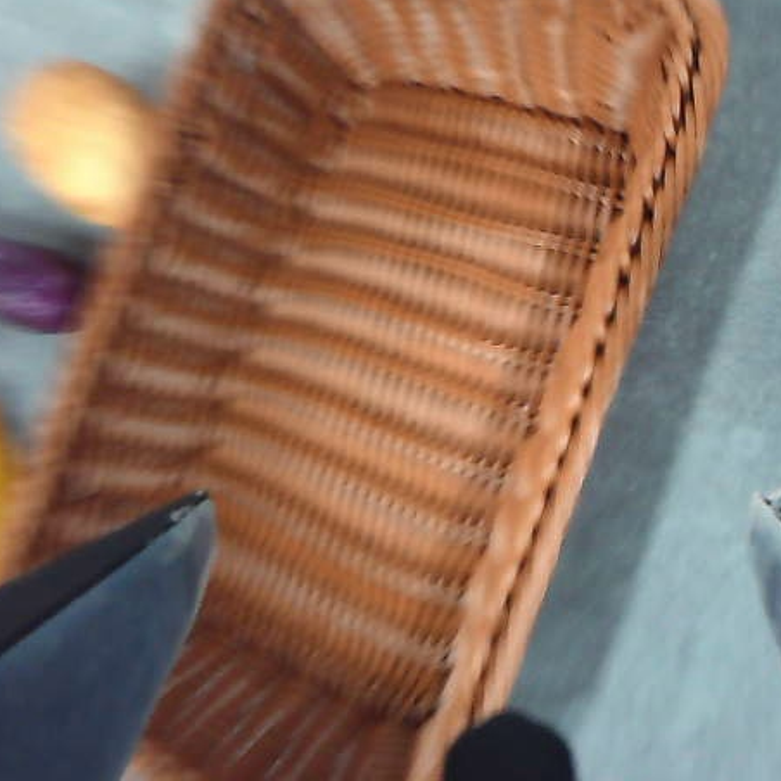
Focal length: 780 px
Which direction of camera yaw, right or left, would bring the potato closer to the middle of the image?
Left.
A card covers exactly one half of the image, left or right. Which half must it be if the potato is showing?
Right.
